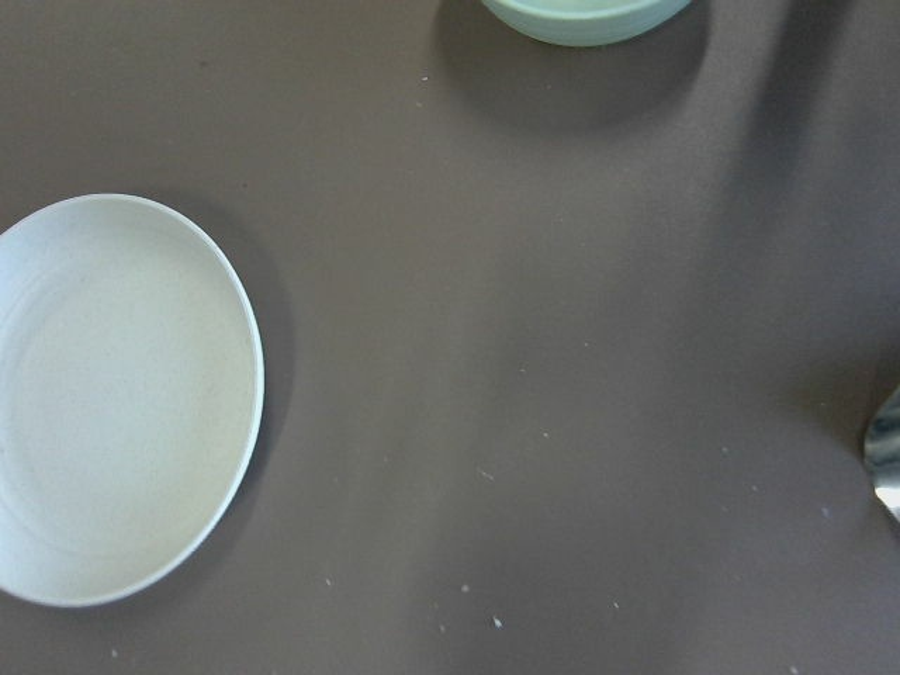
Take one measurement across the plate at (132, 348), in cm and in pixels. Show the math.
Physical span ≈ 19.3 cm
Edge pixels: (131, 196), (131, 592)
Span in the image = 592 − 196 = 396 px
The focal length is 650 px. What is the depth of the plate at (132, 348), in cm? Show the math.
Depth = focal length × physical span ÷ span in the image = 650 × 19.3 ÷ 396 = 31.7 cm
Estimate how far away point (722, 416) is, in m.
0.275
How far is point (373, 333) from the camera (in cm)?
31.6
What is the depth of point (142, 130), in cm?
36.7
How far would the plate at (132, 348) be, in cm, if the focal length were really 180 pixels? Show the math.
Depth = focal length × physical span ÷ span in the image = 180 × 19.3 ÷ 396 = 8.8 cm
